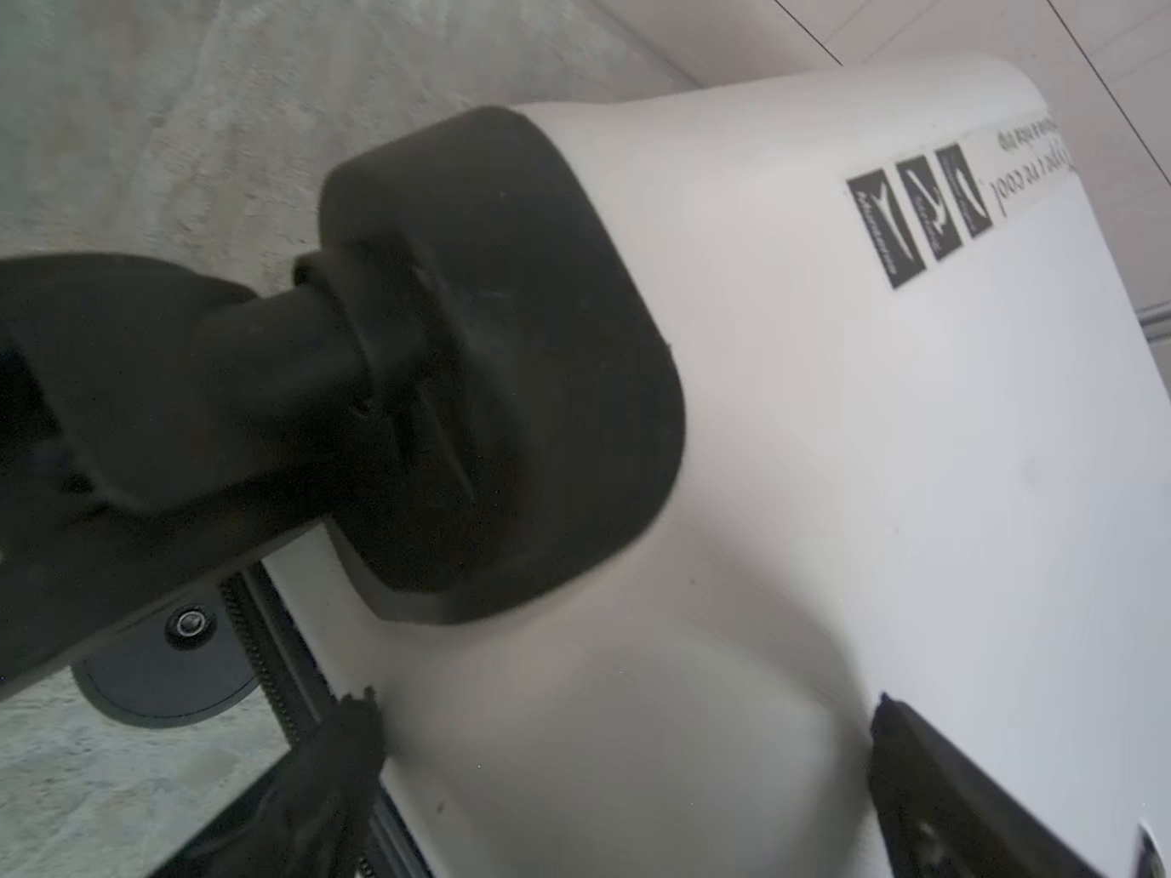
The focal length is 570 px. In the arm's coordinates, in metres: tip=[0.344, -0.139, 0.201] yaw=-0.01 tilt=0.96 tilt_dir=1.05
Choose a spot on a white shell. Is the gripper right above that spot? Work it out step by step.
White shell: pixel (942, 475)
Going straight down, the gripper lands at: (622, 729)
Offset right in the image ~ 0.072 m
Offset up in the image ~ 0.044 m
Image right, in the arm's axes = (cos(yaw), sin(yaw)) = (cos(-0.01), sin(-0.01)) = (1.000, -0.010)
Image up, in the arm's axes = (-sin(yaw), cos(yaw)) = (0.010, 1.000)
Move = offset right * image right + offset up * image up = 0.072 * (1.000, -0.010) + 0.044 * (0.010, 1.000) = (0.072, 0.043) m
Target = tip + move = (0.344, -0.139) + (0.072, 0.043) = (0.416, -0.096) m
Distance to move = sqrt(0.072**2 + 0.043**2) = 0.084 m
Lined up (within 0.02 m)? 0.084 >= 0.02, so no
